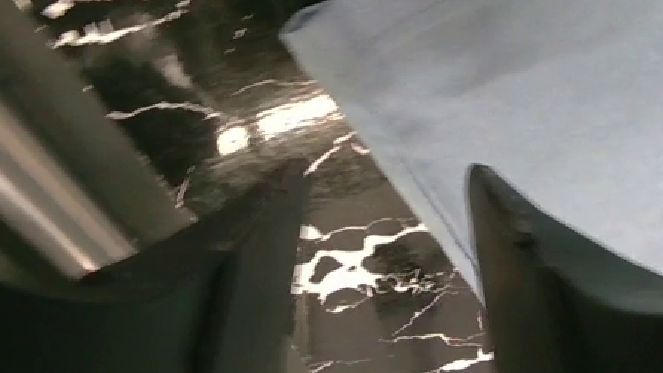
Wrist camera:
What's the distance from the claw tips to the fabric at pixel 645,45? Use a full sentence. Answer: The separation between the fingertips and the fabric at pixel 645,45 measures 9 centimeters.
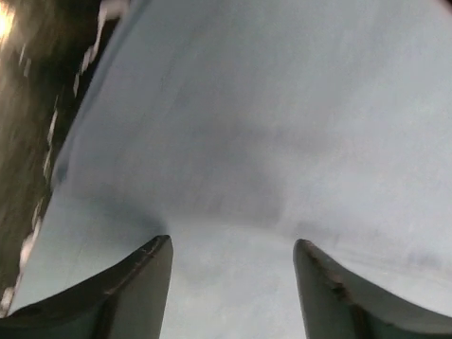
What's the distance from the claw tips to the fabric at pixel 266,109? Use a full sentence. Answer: The separation between the fingertips and the fabric at pixel 266,109 measures 6 centimeters.
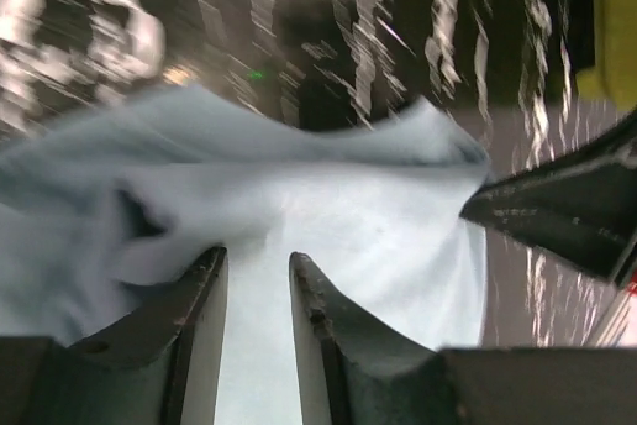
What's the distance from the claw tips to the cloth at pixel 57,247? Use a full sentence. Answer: The separation between the fingertips and the cloth at pixel 57,247 measures 6 centimeters.
